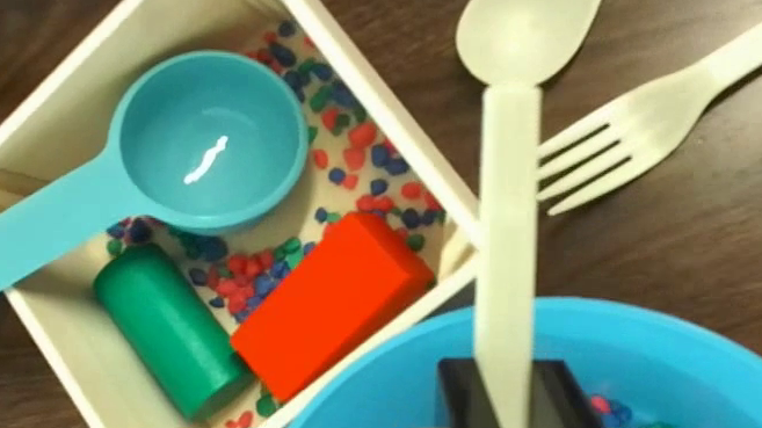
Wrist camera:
The physical width of the green cylinder @ <169, 331> comes out to 1.1 in.
The depth of the wooden box @ <358, 77> is 9.2 in.
Of the red block @ <335, 302> and the cream spoon @ <509, 219>, the more remote from the camera is the red block.
The span of the green cylinder @ <169, 331> along its longest direction is 2.5 in.
The camera sees the green cylinder @ <169, 331> at a depth of 11.3 in.
From the lens, the teal scoop @ <213, 139> is about 11.1 in away.
